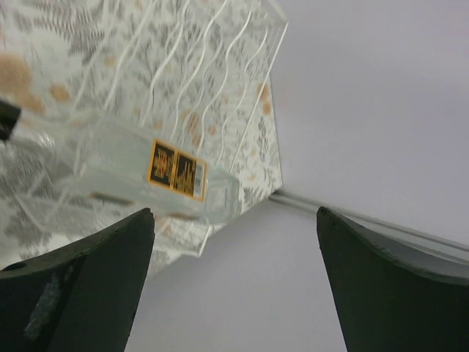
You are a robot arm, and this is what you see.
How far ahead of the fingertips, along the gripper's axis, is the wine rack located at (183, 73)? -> 37.3 centimeters forward.
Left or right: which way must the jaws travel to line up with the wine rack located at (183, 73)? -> The answer is left.
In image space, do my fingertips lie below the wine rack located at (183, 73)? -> Yes.
